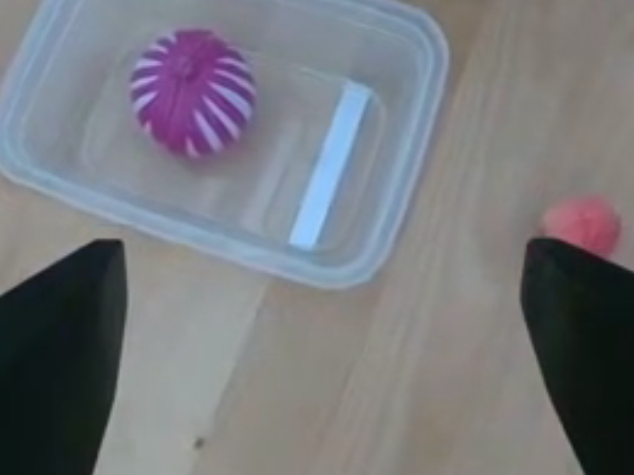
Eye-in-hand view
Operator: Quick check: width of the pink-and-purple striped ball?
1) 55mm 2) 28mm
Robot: 1
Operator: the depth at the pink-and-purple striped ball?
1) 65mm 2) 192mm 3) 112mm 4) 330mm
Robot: 4
